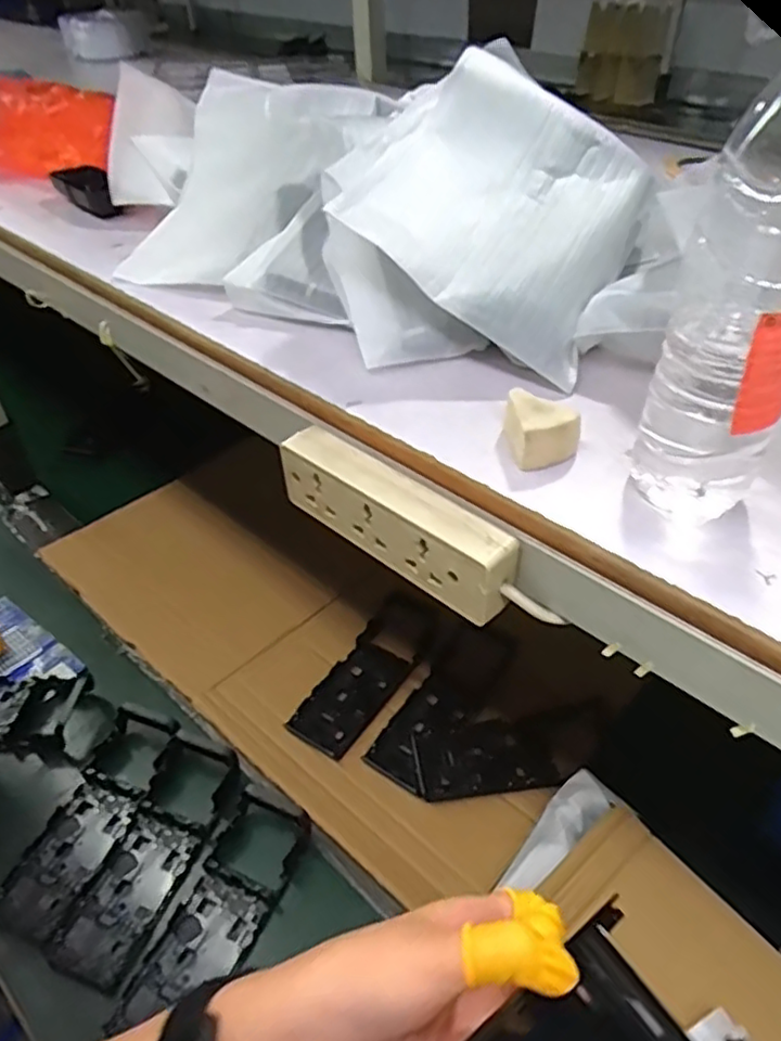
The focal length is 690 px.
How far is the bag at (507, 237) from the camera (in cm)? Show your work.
Endpoints: (503, 40), (503, 352)
Physical span ≈ 22.7 cm
Span in pixels = 352 - 40 = 312 px
Depth = focal length * physical span / span in pixels = 690 * 22.7 / 312 = 50.2 cm
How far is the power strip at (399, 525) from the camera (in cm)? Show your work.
Endpoints: (280, 444), (511, 583)
Physical span ≈ 16.5 cm
Span in pixels = sqrt((511 - 280)^2 + (583 - 444)^2) = 270 px
Depth = focal length * physical span / span in pixels = 690 * 16.5 / 270 = 42.2 cm
